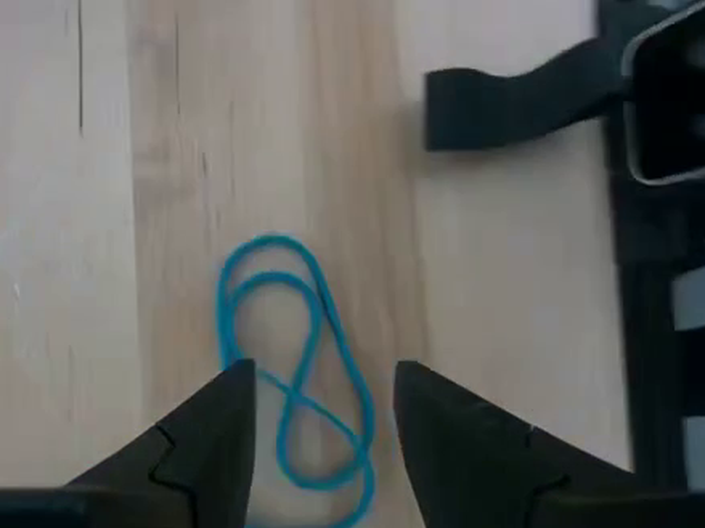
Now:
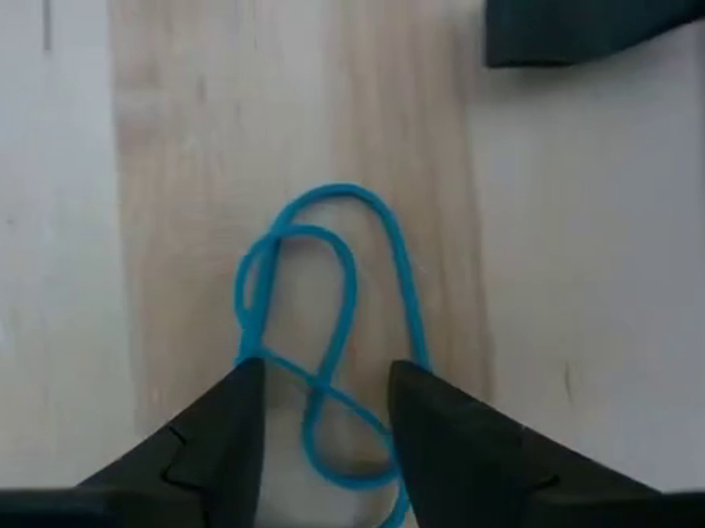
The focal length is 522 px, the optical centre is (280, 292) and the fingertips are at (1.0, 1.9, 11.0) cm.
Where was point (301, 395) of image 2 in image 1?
[277, 404]
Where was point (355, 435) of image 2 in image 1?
[324, 439]
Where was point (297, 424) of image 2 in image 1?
[273, 429]
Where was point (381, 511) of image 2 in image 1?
[346, 505]
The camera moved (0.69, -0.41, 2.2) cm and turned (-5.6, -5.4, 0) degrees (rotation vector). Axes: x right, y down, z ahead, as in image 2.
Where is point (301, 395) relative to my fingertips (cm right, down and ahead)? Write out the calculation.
Match in image 1: (277, 404)
Lens distortion: small
Without the rotation = (277, 404) rotated by (5.6, 5.4, 0) degrees = (326, 352)
Shift in y = 352 - 395 = -43 px
Pixels from centre = 352 - 292 = 60 px
Depth = (focal length * move down - pixels from centre * move ahead) / shift = (522 * (-0.41) - 60 * 2.2) / (-43) = (-214.02 - 132) / (-43) = -346.02 / (-43) = 8.0 cm
Right of the camera = (x - centre x) * depth / focal length = (301 - 280) * 8.0 / 522 = 0.3 cm
Down from the camera = (y - centre y) * depth / focal length = (395 - 292) * 8.0 / 522 = 1.6 cm
Offset = (right, down, depth) - fingertips = (0.3, 1.6, 8.0) - (1.0, 1.9, 11.0) = (-0.7, -0.3, -3.0) cm
Is that point where the fingertips would close? maybe
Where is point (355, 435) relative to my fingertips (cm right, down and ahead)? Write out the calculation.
Match in image 1: (324, 439)
Lens distortion: small
Without the rotation = (324, 439) rotated by (5.6, 5.4, 0) degrees = (373, 387)
Shift in y = 387 - 435 = -48 px
Pixels from centre = 387 - 292 = 95 px
Depth = (focal length * move down - pixels from centre * move ahead) / shift = (522 * (-0.41) - 95 * 2.2) / (-48) = (-214.02 - 209) / (-48) = -423.02 / (-48) = 8.8 cm
Right of the camera = (x - centre x) * depth / focal length = (355 - 280) * 8.8 / 522 = 1.3 cm
Down from the camera = (y - centre y) * depth / focal length = (435 - 292) * 8.8 / 522 = 2.4 cm
Offset = (right, down, depth) - fingertips = (1.3, 2.4, 8.8) - (1.0, 1.9, 11.0) = (0.3, 0.5, -2.2) cm
Is that point where the fingertips would close? yes
